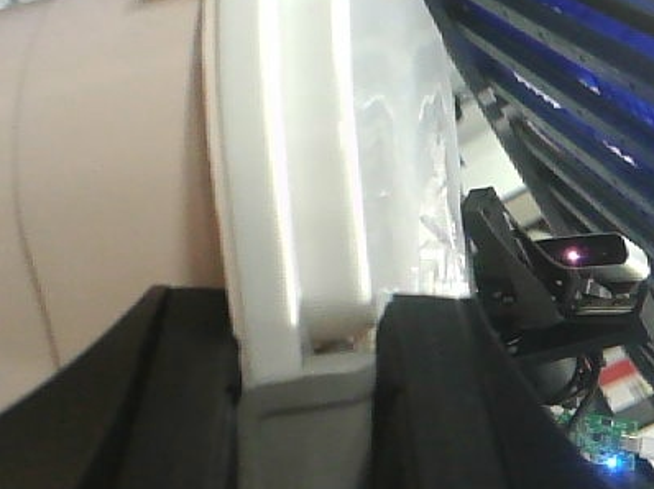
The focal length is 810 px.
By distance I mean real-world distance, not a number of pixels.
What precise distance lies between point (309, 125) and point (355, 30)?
2.9 centimetres

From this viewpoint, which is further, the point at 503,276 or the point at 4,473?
the point at 503,276

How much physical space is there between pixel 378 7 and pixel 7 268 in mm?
75

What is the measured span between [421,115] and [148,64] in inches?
2.59

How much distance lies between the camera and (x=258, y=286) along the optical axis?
0.100 metres

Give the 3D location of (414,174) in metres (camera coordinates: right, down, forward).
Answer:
(0.017, -0.013, 0.156)

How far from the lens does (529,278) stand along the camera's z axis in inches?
16.26

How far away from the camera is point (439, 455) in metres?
0.081

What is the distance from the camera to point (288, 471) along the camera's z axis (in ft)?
0.344

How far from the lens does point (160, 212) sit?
0.116 meters

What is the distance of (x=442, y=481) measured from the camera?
0.254 feet

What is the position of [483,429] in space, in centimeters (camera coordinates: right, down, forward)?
(1.6, 1.9, 8.6)

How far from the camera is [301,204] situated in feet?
0.337

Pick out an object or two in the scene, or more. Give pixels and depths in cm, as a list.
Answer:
- grey end handle [299, 476]: 10.5 cm

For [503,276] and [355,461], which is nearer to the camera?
[355,461]

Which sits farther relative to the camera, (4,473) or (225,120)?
(225,120)

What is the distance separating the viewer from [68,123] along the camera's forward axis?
0.124 m
